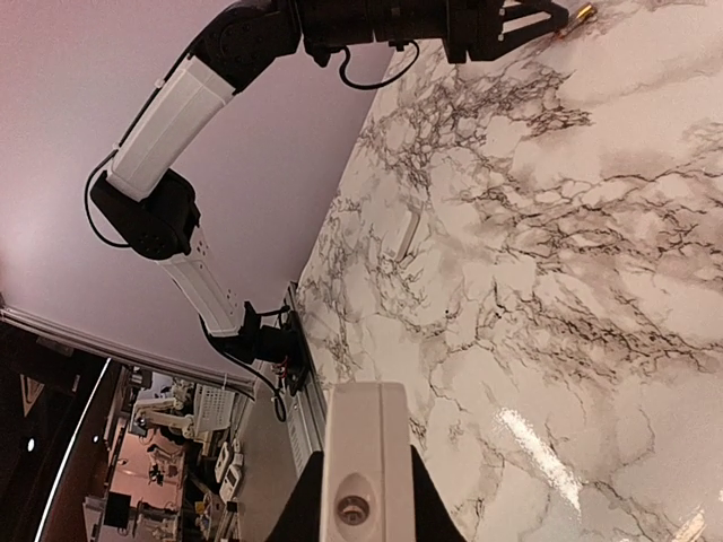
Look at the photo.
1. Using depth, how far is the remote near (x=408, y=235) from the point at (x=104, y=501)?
approx. 3721 millimeters
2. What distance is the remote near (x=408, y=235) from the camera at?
approx. 418 millimeters
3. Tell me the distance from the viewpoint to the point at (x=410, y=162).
approx. 466 millimeters
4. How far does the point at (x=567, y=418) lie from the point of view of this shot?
approx. 180 millimeters
